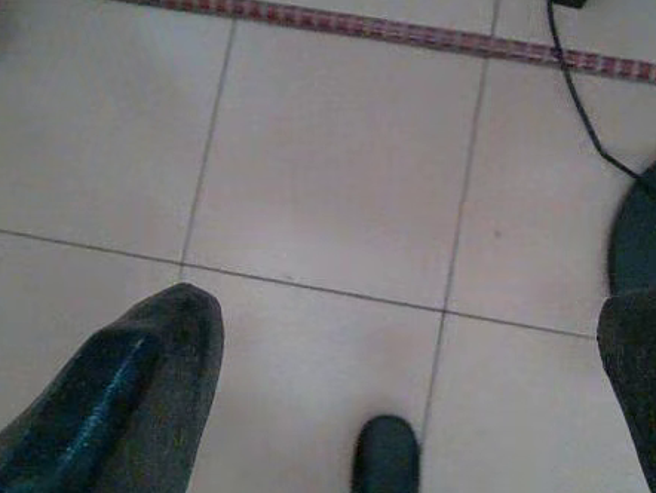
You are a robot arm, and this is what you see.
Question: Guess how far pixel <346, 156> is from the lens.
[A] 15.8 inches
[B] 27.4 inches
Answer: B

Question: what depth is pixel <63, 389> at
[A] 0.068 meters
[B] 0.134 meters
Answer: A

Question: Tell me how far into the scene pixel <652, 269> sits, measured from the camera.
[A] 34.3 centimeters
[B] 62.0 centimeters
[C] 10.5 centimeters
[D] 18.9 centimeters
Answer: B

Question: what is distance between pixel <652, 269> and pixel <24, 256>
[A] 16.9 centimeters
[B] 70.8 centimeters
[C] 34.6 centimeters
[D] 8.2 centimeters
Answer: B

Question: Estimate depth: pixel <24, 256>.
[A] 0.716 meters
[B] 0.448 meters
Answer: A

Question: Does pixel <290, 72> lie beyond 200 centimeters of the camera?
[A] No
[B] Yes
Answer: A

